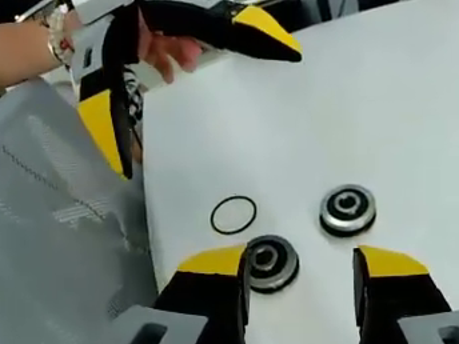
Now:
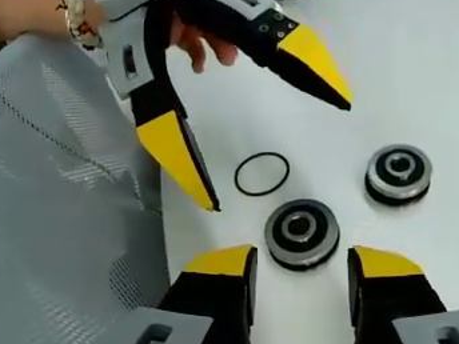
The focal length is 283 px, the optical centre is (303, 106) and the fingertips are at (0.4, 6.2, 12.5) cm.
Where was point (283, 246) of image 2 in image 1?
[252, 273]
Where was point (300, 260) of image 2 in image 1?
[268, 284]
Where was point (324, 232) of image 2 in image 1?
[285, 262]
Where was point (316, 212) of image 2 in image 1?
[278, 246]
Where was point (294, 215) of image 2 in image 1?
[260, 248]
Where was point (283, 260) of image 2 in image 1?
[253, 285]
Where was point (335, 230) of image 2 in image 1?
[294, 259]
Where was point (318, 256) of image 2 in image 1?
[282, 280]
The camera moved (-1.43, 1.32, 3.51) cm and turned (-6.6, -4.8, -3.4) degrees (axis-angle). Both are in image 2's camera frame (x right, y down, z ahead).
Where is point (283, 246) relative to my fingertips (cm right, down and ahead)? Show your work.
In image 1: (252, 273)
Lens distortion: too large to triangulate
Estimated depth ≈ 13.9 cm
Right of the camera ≈ -1.1 cm
Down from the camera ≈ 7.5 cm
From the fingertips = (right, down, depth) - fingertips = (-1.1, 7.5, 13.9) - (0.4, 6.2, 12.5) = (-1.5, 1.3, 1.4) cm
If I closed now, would that point be between the fingertips? maybe
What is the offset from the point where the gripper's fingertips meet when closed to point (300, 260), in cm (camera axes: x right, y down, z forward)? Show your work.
In image 1: (268, 284)
Lens distortion: too large to triangulate
Estimated depth ≈ 13.3 cm
Right of the camera ≈ -0.1 cm
Down from the camera ≈ 8.1 cm
From the fingertips = (right, down, depth) - fingertips = (-0.1, 8.1, 13.3) - (0.4, 6.2, 12.5) = (-0.5, 1.9, 0.8) cm
If I closed now, would that point be between the fingertips? no
